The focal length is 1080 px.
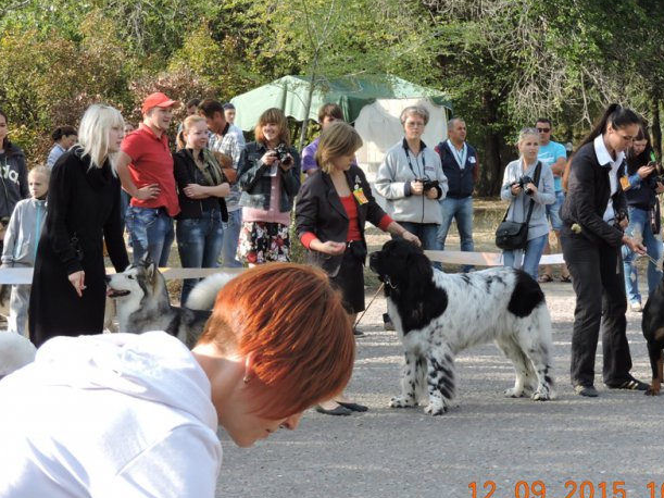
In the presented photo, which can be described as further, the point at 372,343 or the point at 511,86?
the point at 511,86

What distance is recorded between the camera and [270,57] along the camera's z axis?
25.3 m

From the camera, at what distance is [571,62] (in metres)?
27.0

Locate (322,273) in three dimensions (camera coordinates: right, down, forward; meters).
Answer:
(-0.02, 0.04, 1.88)

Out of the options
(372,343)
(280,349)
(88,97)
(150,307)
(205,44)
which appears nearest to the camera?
(280,349)

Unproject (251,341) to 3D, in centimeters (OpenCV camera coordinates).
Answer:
(-13, 15, 178)

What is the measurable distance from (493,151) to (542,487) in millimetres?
27195

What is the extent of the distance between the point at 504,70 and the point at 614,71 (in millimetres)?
3202

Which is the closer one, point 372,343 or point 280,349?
point 280,349

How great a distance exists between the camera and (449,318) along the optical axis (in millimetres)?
7575

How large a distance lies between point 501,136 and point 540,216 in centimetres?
2085

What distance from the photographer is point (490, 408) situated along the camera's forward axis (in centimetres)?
767

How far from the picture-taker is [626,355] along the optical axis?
27.2 feet

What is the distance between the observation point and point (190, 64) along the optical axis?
26076 mm

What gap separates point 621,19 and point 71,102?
1425cm

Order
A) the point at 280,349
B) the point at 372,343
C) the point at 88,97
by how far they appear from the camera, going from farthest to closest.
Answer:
the point at 88,97
the point at 372,343
the point at 280,349

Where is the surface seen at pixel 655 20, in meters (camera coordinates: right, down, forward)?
(8.34, -5.89, 27.76)

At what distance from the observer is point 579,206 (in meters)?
8.00

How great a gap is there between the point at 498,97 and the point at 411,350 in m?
23.9

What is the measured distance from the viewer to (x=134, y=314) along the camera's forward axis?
7120mm

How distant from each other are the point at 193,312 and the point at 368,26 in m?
19.7

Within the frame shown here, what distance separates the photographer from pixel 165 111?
897 cm
